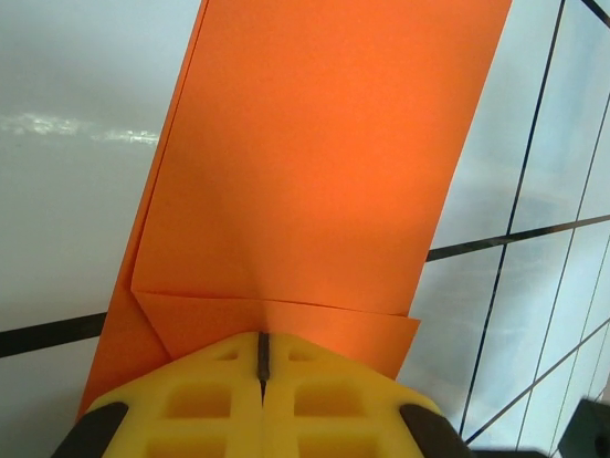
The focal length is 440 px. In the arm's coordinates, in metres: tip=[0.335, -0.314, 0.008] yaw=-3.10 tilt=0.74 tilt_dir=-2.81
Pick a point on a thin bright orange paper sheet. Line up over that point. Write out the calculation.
Thin bright orange paper sheet: pixel (340, 51)
Going straight down, the gripper lands at: (256, 350)
Error right in the picture ≈ 0.023 m
Error up in the picture ≈ 0.063 m
Picture right, in the arm's axes = (cos(yaw), sin(yaw)) = (cos(-3.10), sin(-3.10)) = (-0.999, -0.042)
Picture up, in the arm's axes = (-sin(yaw), cos(yaw)) = (0.042, -0.999)
Move = error right × picture right + error up × picture up = 0.023 × (-0.999, -0.042) + 0.063 × (0.042, -0.999) = (-0.020, -0.064) m
Goal = tip + move = (0.335, -0.314) + (-0.020, -0.064) = (0.315, -0.378) m
Length of the move = √((-0.020)² + (-0.064)²) = 0.067 m
Lined up already (within 0.02 m)? 0.067 ≥ 0.02, so no
